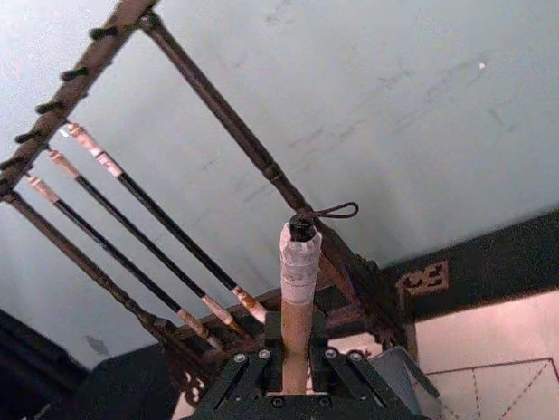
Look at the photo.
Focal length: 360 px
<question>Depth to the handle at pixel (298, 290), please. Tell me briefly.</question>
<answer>The z-distance from the camera to the handle at pixel (298, 290) is 13.7 centimetres.</answer>
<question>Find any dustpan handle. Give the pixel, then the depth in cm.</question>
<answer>I can't find the dustpan handle in this picture.</answer>
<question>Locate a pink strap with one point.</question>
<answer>I can't tell, because I don't see any pink strap.</answer>
